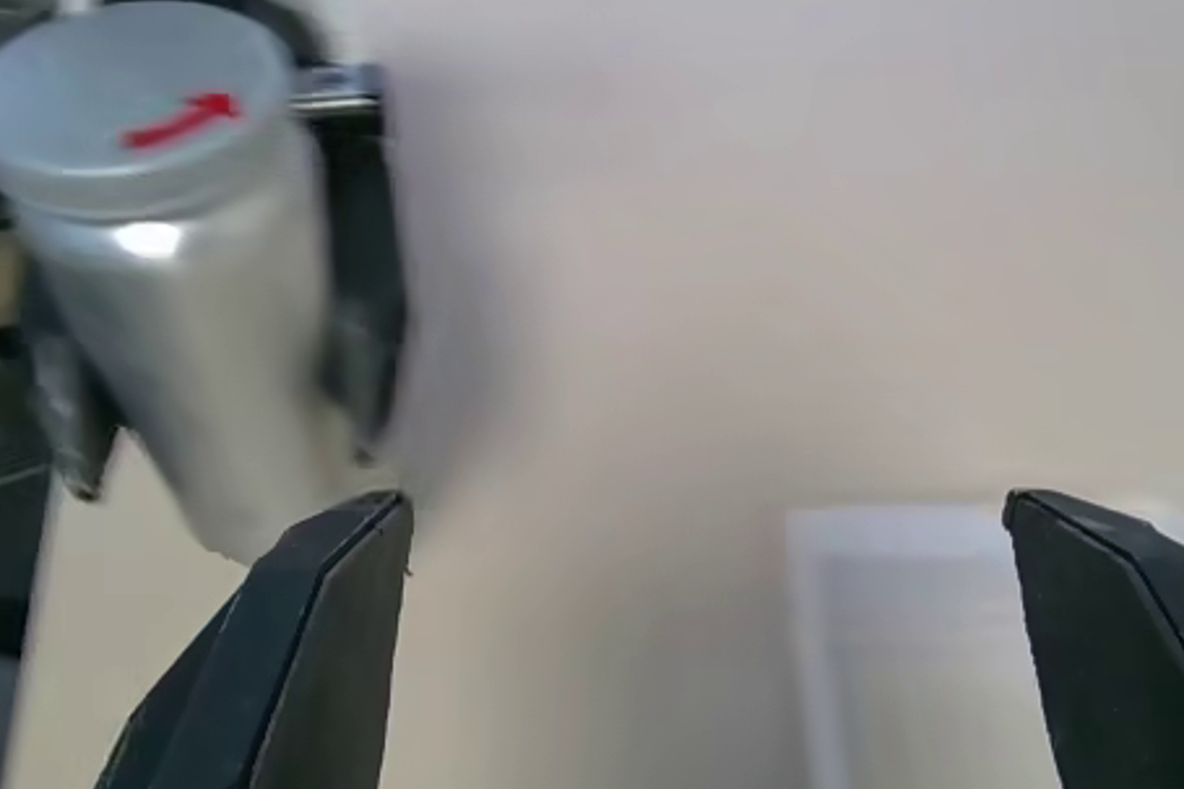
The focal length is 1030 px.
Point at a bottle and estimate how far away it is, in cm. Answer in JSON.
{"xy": [144, 149], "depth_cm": 16.3}
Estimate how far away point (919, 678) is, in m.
0.281
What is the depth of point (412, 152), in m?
0.445
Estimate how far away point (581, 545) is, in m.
0.313
